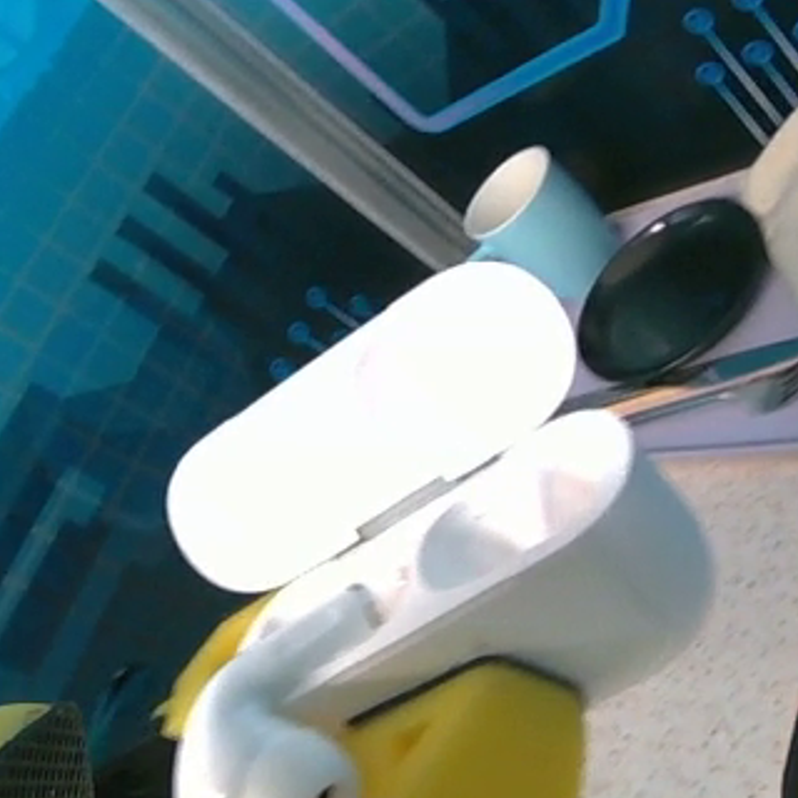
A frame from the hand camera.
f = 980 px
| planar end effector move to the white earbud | left by 2cm, down by 1cm |
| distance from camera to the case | 12cm |
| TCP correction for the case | left by 0cm, up by 1cm |
